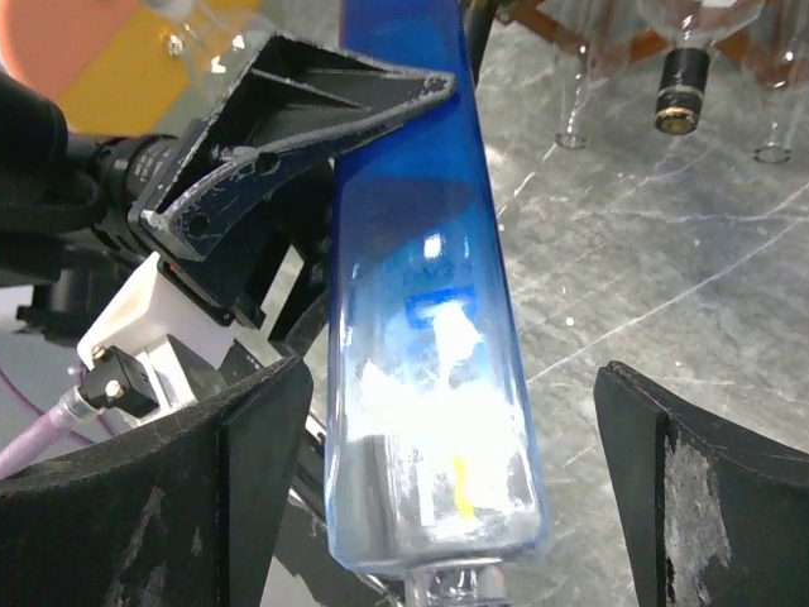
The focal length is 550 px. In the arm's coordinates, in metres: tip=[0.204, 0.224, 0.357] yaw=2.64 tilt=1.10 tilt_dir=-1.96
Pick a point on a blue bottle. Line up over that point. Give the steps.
Blue bottle: pixel (435, 500)
Spot straight below the gripper: (465, 374)
Offset right in the picture ~ -0.006 m
Offset up in the picture ~ -0.035 m
Picture right, in the arm's axes = (cos(yaw), sin(yaw)) = (cos(2.64), sin(2.64)) = (-0.877, 0.481)
Picture up, in the arm's axes = (-sin(yaw), cos(yaw)) = (-0.481, -0.877)
Move = offset right * picture right + offset up * picture up = -0.006 * (-0.877, 0.481) + (-0.035) * (-0.481, -0.877) = (0.022, 0.028) m
New position = tip + move = (0.204, 0.224) + (0.022, 0.028) = (0.226, 0.252) m
Distance to move = sqrt(0.022**2 + 0.028**2) = 0.036 m
Already lined up (within 0.02 m)? 0.036 >= 0.02, so no
